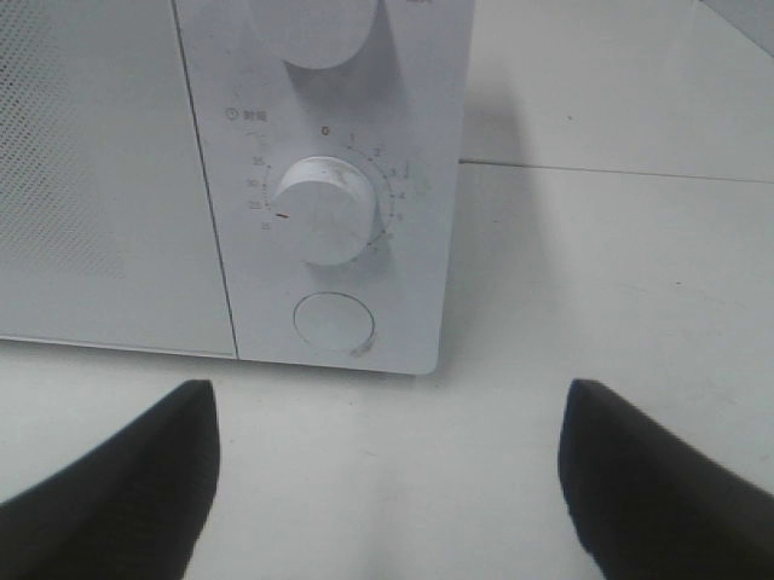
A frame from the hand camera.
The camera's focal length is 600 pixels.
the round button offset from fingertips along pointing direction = 0.137 meters.
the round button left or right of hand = Left.
